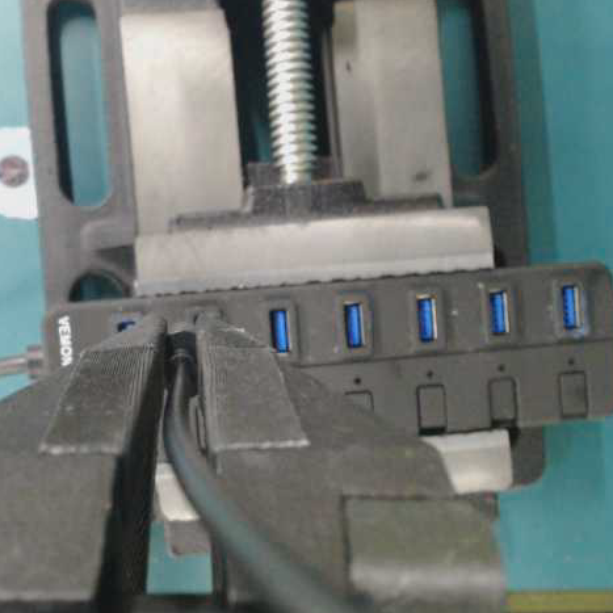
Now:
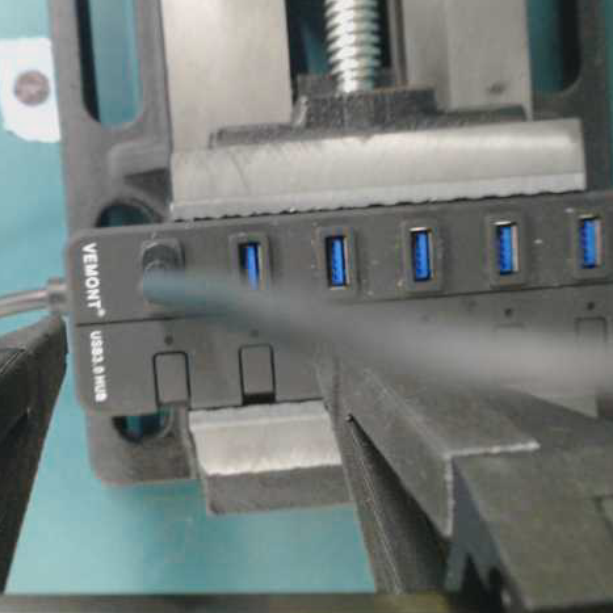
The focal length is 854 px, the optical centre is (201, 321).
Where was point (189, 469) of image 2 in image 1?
[155, 515]
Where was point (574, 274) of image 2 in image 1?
[486, 341]
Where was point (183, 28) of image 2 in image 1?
[146, 124]
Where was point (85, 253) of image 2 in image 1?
[60, 325]
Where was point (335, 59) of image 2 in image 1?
[278, 154]
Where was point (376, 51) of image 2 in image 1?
[313, 148]
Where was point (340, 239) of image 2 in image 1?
[283, 312]
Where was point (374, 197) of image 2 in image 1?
[312, 275]
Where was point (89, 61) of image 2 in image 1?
[64, 148]
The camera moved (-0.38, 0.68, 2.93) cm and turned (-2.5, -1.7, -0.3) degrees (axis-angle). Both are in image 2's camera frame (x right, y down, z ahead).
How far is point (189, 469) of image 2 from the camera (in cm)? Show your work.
Same point in image 1: (155, 515)
Lens distortion: small
Corrected for the turn = (155, 515) rotated by (2.5, 1.7, 0.3) degrees = (180, 476)
Parallax in x = 180 - 189 = -9 px, too small to triangulate
Depth by eye ≈ 25.1 cm
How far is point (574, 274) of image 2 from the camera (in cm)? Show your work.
Same point in image 1: (486, 341)
Lens distortion: small
Corrected for the turn = (486, 341) rotated by (2.5, 1.7, 0.3) degrees = (514, 305)
Parallax in x = 514 - 574 = -60 px
Pixels from centre = 514 - 201 = 313 px
Depth = (focal length · move right - pixels from centre · move ahead) / parallax = (854 · (-0.38) - 313 · 2.93) / (-60) = (-324.52 - 917.09) / (-60) = -1241.61 / (-60) = 20.7 cm
